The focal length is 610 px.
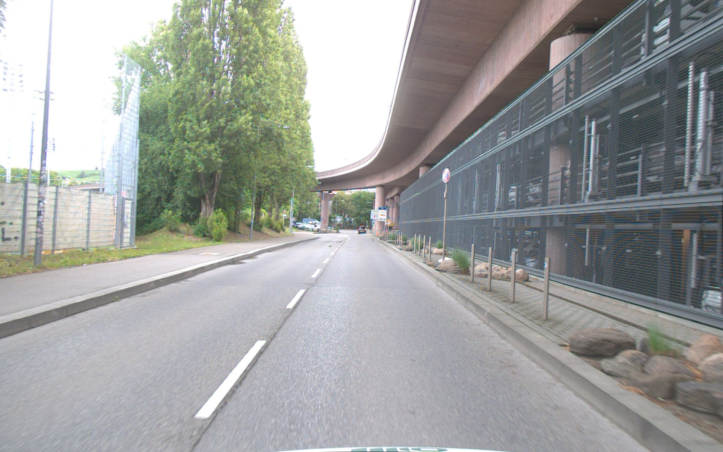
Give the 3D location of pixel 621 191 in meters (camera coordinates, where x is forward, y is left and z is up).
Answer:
(12.81, -5.36, 0.63)

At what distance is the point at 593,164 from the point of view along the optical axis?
14.6 m

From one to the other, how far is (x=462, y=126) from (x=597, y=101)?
2658cm

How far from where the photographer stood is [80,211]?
2168 centimetres

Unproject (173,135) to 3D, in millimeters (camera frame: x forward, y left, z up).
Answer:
(40372, 12873, 5488)

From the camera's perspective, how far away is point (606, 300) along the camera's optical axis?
13199 millimetres

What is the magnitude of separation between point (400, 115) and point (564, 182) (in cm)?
3820

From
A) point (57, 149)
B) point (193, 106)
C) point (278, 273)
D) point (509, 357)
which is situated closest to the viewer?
point (509, 357)

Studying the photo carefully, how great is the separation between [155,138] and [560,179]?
1202 inches

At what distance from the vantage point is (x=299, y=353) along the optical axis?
707 cm

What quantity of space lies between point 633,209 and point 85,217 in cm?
1834

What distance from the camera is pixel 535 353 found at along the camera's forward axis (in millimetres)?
7163

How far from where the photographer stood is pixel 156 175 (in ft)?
138

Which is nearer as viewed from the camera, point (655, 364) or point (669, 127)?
point (655, 364)

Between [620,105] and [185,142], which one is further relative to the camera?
[185,142]

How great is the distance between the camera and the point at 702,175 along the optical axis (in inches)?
390

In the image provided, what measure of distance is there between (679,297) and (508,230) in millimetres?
12461

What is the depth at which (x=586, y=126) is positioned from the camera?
49.6 ft

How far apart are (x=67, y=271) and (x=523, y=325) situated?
11.6m

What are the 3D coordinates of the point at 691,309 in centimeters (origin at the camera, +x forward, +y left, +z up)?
(1001, -533, -137)

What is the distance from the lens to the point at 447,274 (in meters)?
16.3

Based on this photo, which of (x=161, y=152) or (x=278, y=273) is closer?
(x=278, y=273)

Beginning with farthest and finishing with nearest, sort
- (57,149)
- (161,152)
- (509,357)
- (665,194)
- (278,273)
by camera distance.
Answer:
1. (161,152)
2. (57,149)
3. (278,273)
4. (665,194)
5. (509,357)
